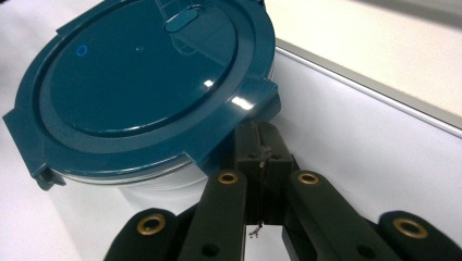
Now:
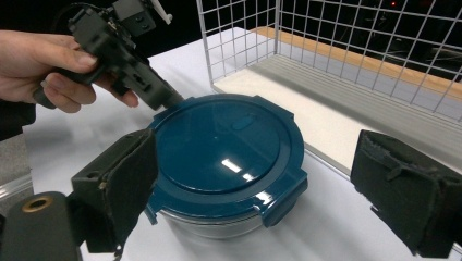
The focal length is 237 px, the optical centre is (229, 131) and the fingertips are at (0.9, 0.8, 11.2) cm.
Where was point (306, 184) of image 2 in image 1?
[279, 102]
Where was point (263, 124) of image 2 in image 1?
[212, 16]
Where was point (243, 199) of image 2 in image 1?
[178, 135]
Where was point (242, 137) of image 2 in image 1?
[180, 40]
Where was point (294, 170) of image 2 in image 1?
[260, 74]
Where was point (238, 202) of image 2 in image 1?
[166, 143]
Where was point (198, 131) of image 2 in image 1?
[116, 43]
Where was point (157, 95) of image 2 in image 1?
out of view
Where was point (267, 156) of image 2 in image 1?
[219, 58]
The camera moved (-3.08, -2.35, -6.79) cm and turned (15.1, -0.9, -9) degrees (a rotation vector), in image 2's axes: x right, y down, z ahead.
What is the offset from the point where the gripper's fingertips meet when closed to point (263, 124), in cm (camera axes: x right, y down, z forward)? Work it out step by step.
In image 1: (212, 16)
Lens distortion: small
Without the rotation = (212, 16) rotated by (-15.1, 0.9, 9) degrees = (229, 85)
Disparity in y = 85 - 124 = -39 px
Pixels from centre = 85 - 131 = -46 px
Depth = (focal length * move down - pixels from centre * move ahead) / disparity = (237 * (-2.35) - (-46) * (-6.79)) / (-39) = (-556.95 - 312.34) / (-39) = -869.29 / (-39) = 22.3 cm
Right of the camera = (x - centre x) * depth / focal length = (263 - 229) * 22.3 / 237 = 3.2 cm
Down from the camera = (y - centre y) * depth / focal length = (124 - 131) * 22.3 / 237 = -0.7 cm
Offset = (right, down, depth) - fingertips = (3.2, -0.7, 22.3) - (0.9, 0.8, 11.2) = (2.3, -1.5, 11.1) cm
Is that point where the fingertips would close? no
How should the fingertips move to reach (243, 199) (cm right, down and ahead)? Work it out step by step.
In image 1: (178, 135)
Lens distortion: small
Without the rotation = (178, 135) rotated by (-15.1, 0.9, 9) degrees = (175, 191)
Disparity in x = 175 - 243 = -68 px
Pixels from centre = 175 - 229 = -54 px
Depth = (focal length * move right - pixels from centre * move ahead) / disparity = (237 * (-3.08) - (-54) * (-6.79)) / (-68) = (-729.96 - 366.66) / (-68) = -1096.62 / (-68) = 16.1 cm
Right of the camera = (x - centre x) * depth / focal length = (243 - 229) * 16.1 / 237 = 1.0 cm
Down from the camera = (y - centre y) * depth / focal length = (199 - 131) * 16.1 / 237 = 4.6 cm
Offset = (right, down, depth) - fingertips = (1.0, 4.6, 16.1) - (0.9, 0.8, 11.2) = (0.1, 3.8, 4.9) cm
Is that point where the fingertips would close? no
